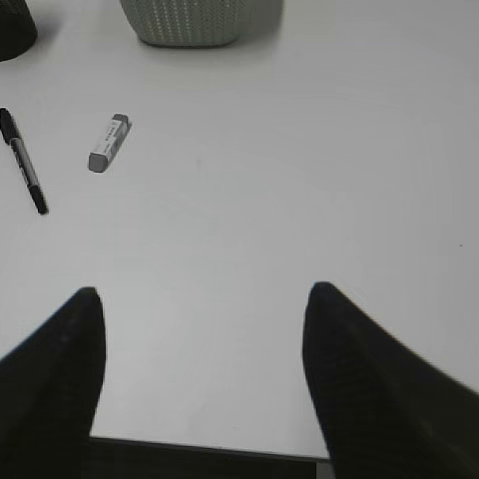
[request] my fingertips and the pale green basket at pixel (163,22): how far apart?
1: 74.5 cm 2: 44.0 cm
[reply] 2
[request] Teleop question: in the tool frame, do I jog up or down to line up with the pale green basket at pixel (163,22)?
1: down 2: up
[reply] 2
